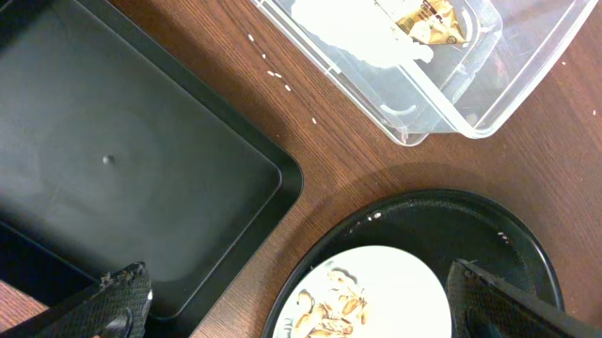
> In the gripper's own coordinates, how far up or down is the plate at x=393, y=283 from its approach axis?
down: 16.9 centimetres
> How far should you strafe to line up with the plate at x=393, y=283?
right: 9.4 centimetres
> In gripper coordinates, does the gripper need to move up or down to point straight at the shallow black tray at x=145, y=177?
down
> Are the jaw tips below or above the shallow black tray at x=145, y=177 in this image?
below
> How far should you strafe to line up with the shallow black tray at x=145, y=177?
left: 13.0 centimetres
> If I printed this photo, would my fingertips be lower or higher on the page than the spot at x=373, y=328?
higher
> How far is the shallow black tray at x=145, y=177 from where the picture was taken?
~25.3 centimetres
